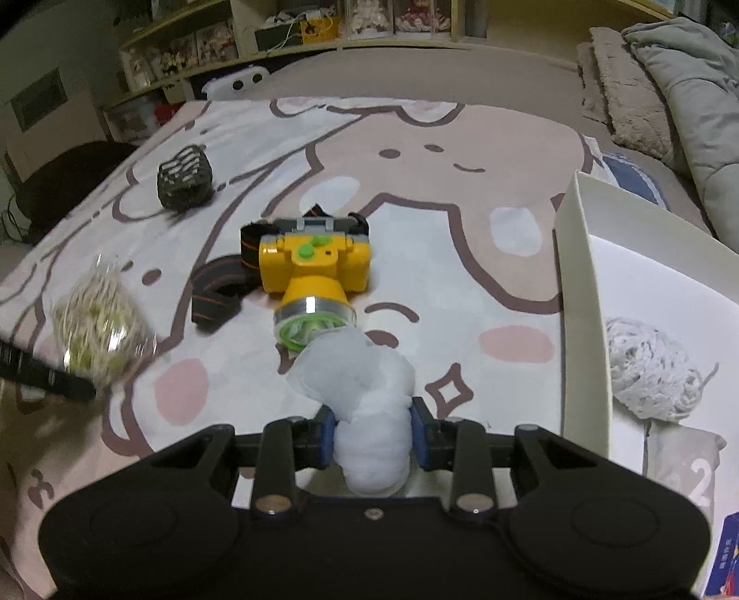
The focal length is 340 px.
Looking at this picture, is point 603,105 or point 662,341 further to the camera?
point 603,105

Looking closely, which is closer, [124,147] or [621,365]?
[621,365]

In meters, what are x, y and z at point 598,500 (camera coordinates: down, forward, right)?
(0.035, 0.049, 0.042)

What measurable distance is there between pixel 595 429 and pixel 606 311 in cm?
11.8

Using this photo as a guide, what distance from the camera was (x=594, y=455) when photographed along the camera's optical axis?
0.067 metres

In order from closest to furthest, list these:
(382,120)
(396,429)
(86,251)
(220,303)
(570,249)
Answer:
(396,429) → (570,249) → (220,303) → (86,251) → (382,120)

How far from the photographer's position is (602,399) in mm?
117

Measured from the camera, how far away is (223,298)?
0.219 metres

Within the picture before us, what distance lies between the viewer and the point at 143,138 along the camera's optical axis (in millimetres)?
1212

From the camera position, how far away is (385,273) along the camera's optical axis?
0.792 ft

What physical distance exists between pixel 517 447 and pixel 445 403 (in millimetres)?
101

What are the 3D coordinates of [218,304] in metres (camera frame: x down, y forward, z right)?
(-0.010, 0.216, -0.109)

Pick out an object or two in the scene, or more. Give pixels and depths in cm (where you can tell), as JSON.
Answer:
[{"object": "yellow headlamp", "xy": [314, 273], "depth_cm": 19.6}, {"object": "grey pouch", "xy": [684, 466]}, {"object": "white box", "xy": [580, 296], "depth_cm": 16.9}]

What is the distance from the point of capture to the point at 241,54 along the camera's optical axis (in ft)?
2.747

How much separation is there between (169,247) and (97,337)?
0.424 feet

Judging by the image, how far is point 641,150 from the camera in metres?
0.406

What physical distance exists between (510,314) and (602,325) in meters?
0.082

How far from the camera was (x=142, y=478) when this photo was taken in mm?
54
